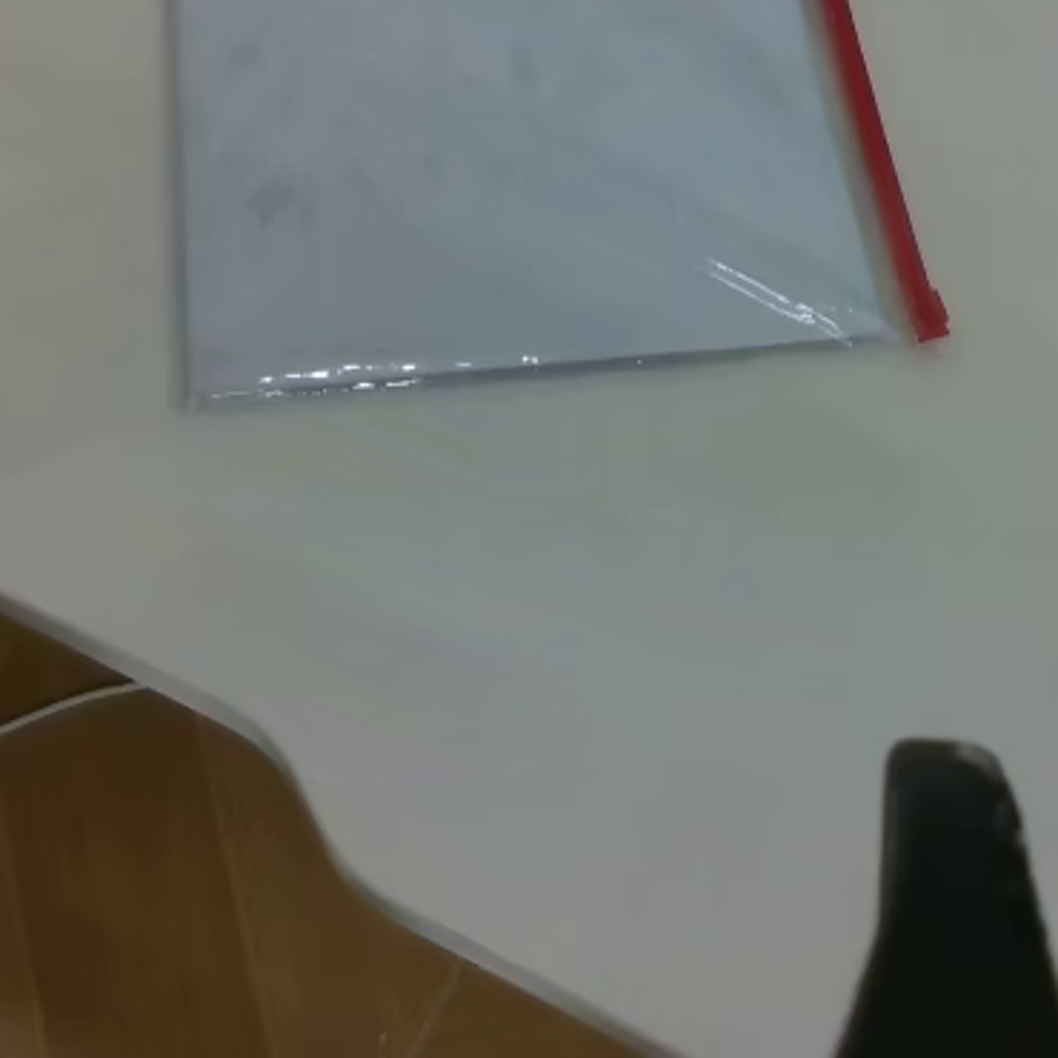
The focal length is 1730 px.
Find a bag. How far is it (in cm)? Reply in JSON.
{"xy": [473, 61], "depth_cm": 59.3}
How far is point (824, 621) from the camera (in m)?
0.503
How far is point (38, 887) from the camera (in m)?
1.281
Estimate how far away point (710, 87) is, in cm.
59.7
